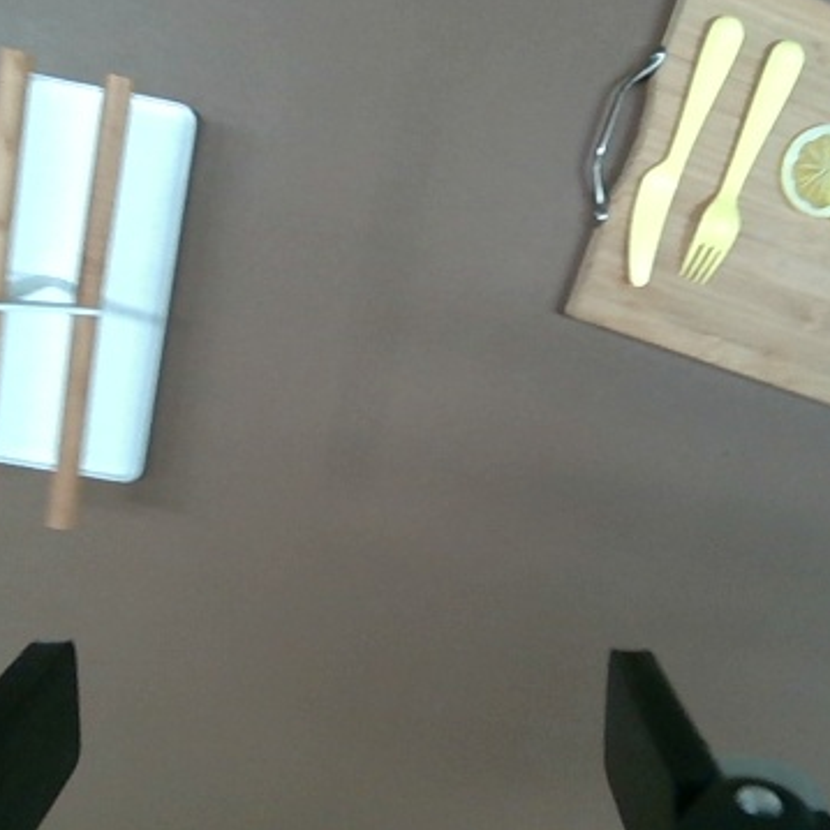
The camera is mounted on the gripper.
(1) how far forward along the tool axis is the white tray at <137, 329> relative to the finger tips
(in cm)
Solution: About 39.9 cm.
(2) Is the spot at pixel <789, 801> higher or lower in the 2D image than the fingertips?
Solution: Lower.
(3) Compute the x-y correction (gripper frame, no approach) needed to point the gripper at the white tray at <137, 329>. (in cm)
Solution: Left 15.4 cm, then up 4.7 cm.
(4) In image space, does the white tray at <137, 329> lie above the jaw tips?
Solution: Yes.
